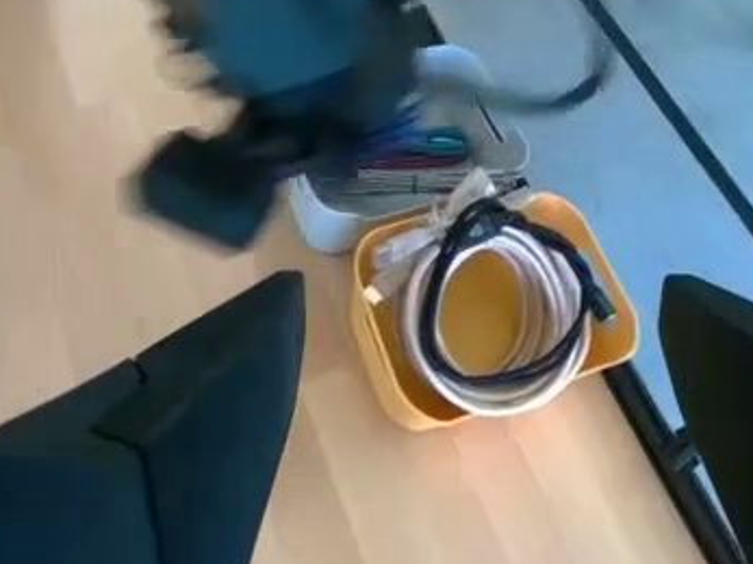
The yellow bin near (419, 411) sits 0.40 m from the gripper's fingertips.
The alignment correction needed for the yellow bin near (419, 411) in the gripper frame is 0.01 m to the left and 0.26 m down.
